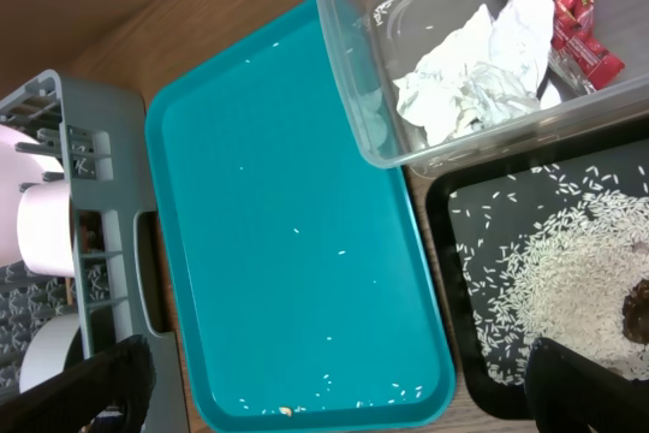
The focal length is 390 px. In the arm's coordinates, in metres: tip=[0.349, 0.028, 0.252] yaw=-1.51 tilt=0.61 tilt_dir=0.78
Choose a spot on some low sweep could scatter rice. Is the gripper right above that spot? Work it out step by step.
Low sweep could scatter rice: at (582, 277)
Spot straight below the gripper: (467, 263)
Gap right in the image ≈ 0.082 m
Gap up in the image ≈ -0.007 m
Image right, in the arm's axes = (cos(yaw), sin(yaw)) = (cos(-1.51), sin(-1.51)) = (0.061, -0.998)
Image up, in the arm's axes = (-sin(yaw), cos(yaw)) = (0.998, 0.061)
Move = gap right × image right + gap up × image up = 0.082 × (0.061, -0.998) + (-0.007) × (0.998, 0.061) = (-0.002, -0.082) m
New position = tip + move = (0.349, 0.028) + (-0.002, -0.082) = (0.347, -0.054) m
Length of the move = √((-0.002)² + (-0.082)²) = 0.082 m
Lined up (within 0.02 m)? 0.082 ≥ 0.02, so no
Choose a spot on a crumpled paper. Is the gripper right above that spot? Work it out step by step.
Crumpled paper: at (468, 84)
Spot straight below the gripper: (467, 263)
Gap right in the image ≈ 0.005 m
Gap up in the image ≈ 0.136 m
Image right, in the arm's axes = (cos(yaw), sin(yaw)) = (cos(-1.51), sin(-1.51)) = (0.061, -0.998)
Image up, in the arm's axes = (-sin(yaw), cos(yaw)) = (0.998, 0.061)
Move = gap right × image right + gap up × image up = 0.005 × (0.061, -0.998) + 0.136 × (0.998, 0.061) = (0.136, 0.003) m
New position = tip + move = (0.349, 0.028) + (0.136, 0.003) = (0.485, 0.031) m
Length of the move = √(0.136² + 0.003²) = 0.136 m
Lined up (within 0.02 m)? 0.136 ≥ 0.02, so no
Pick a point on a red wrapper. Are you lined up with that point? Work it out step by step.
Red wrapper: at (582, 42)
Spot straight below the gripper: (467, 263)
Gap right in the image ≈ 0.080 m
Gap up in the image ≈ 0.154 m
Image right, in the arm's axes = (cos(yaw), sin(yaw)) = (cos(-1.51), sin(-1.51)) = (0.061, -0.998)
Image up, in the arm's axes = (-sin(yaw), cos(yaw)) = (0.998, 0.061)
Move = gap right × image right + gap up × image up = 0.080 × (0.061, -0.998) + 0.154 × (0.998, 0.061) = (0.159, -0.070) m
New position = tip + move = (0.349, 0.028) + (0.159, -0.070) = (0.508, -0.042) m
Length of the move = √(0.159² + (-0.070)²) = 0.174 m
Lined up (within 0.02 m)? 0.174 ≥ 0.02, so no
